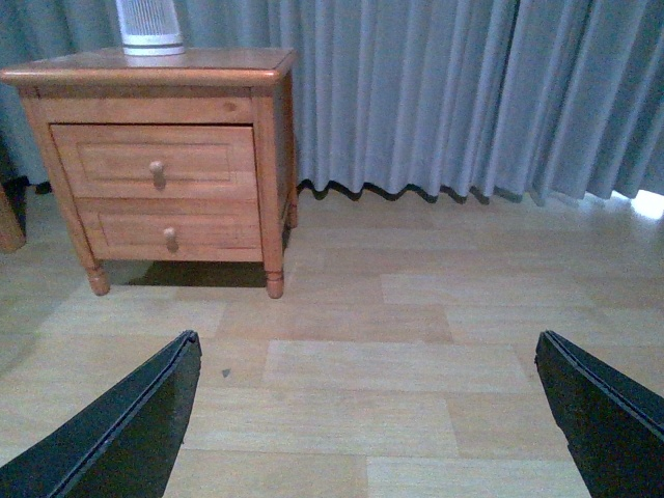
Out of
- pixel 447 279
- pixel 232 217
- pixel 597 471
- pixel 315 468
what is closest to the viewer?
pixel 597 471

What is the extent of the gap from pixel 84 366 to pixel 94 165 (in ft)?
1.25

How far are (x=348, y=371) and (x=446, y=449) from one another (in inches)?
8.77

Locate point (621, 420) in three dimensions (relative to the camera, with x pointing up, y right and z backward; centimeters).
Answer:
(-3.0, 5.3, -7.5)

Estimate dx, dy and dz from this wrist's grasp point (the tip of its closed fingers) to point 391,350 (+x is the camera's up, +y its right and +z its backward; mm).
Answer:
(-173, 113, -740)

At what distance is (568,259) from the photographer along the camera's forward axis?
1.13 metres

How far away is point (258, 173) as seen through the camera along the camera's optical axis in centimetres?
77.8

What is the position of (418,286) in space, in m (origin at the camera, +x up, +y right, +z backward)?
(-0.082, 0.214, -1.026)

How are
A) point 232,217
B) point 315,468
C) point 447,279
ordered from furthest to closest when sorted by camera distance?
point 447,279
point 232,217
point 315,468

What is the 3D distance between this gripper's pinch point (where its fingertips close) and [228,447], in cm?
63.5

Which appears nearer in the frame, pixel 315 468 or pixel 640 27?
pixel 315 468

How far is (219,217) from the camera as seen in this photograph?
2.655 feet

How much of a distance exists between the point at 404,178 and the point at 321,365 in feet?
2.30

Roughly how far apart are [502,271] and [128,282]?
95.2 cm

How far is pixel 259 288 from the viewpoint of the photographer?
100.6 centimetres

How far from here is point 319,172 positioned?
1.24 m

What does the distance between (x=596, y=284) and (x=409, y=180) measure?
58.4 centimetres

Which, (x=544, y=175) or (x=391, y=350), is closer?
(x=391, y=350)

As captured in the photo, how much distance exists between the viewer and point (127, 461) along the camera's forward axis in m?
0.07

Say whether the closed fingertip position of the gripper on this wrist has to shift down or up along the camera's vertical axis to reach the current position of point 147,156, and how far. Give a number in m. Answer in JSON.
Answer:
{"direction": "up", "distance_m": 0.202}

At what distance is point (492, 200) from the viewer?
1.43 metres

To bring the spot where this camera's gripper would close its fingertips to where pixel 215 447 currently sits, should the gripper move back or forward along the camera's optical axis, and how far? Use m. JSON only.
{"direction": "forward", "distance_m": 0.542}

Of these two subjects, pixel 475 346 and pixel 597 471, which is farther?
pixel 475 346

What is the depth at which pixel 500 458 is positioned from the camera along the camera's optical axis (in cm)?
63.2

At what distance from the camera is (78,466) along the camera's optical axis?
0.200ft

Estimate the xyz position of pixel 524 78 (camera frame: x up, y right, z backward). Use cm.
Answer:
(46.7, 51.0, -108.9)

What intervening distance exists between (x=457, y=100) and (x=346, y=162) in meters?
0.35
